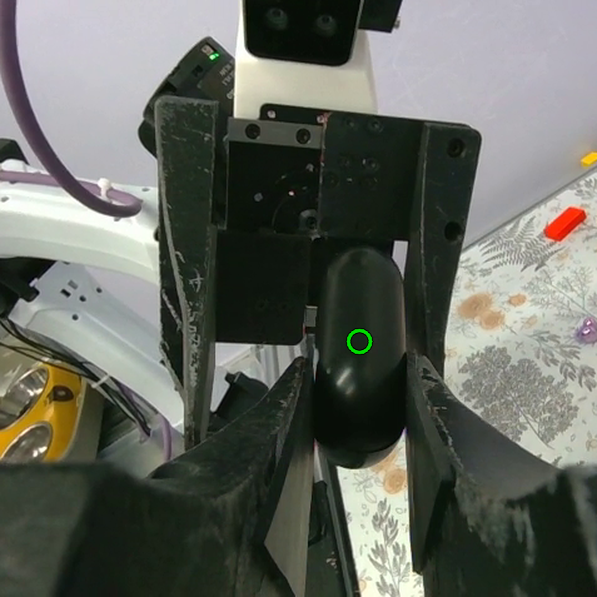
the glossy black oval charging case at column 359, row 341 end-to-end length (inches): 2.4
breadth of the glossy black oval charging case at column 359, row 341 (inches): 0.8
